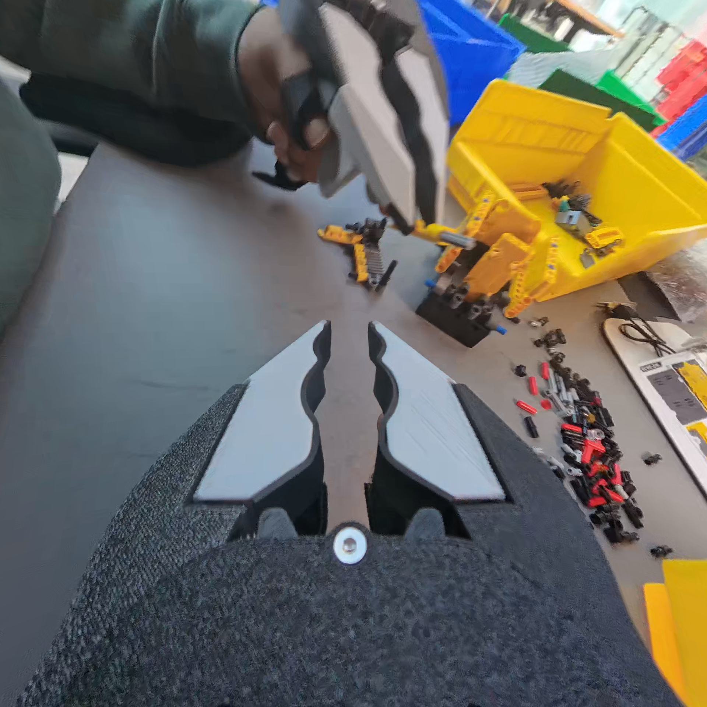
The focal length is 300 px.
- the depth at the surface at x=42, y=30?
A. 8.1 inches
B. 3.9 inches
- A
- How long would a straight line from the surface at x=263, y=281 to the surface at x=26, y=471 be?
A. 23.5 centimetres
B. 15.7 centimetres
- B
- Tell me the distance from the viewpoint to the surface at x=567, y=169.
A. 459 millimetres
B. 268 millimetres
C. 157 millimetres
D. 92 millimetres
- A
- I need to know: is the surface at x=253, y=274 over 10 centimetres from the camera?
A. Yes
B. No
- A
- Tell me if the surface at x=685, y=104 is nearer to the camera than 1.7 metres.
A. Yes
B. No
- B
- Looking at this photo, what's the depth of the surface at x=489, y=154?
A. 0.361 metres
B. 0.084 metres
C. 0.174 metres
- A
